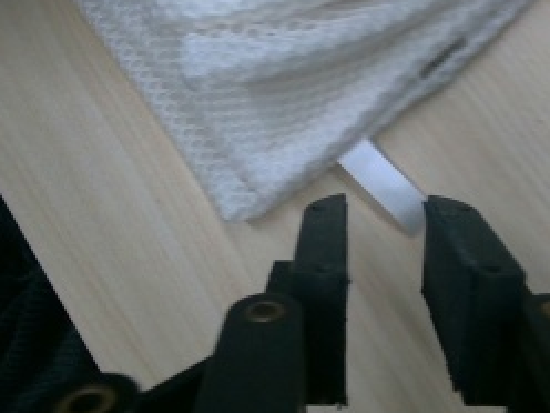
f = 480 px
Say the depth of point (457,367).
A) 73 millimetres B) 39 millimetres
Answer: A)
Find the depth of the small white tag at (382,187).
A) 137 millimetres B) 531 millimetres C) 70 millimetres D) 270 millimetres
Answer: A)
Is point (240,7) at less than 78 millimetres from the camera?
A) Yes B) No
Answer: B)
